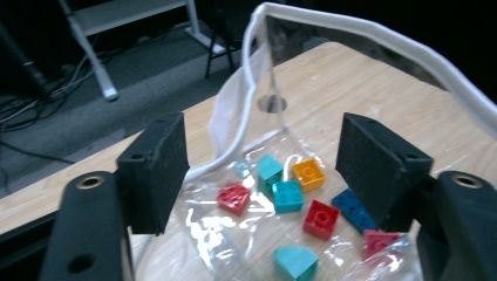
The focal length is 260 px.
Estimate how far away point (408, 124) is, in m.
0.390
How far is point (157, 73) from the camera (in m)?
1.724
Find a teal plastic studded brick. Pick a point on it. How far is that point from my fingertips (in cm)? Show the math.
Where the fingertips would meet: pixel (259, 129), depth ≈ 10.8 cm
Teal plastic studded brick: pixel (287, 191), depth ≈ 30.0 cm
Forward = object depth − fingertip depth = 30.0 − 10.8 = 19.2 cm
Right of the fingertips ≈ 4.1 cm
Down from the fingertips ≈ 6.4 cm
Distance = √(forward² + right² + down²) = √(19.2² + 4.1² + 6.4²) = 20.6 cm
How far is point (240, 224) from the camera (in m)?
0.297
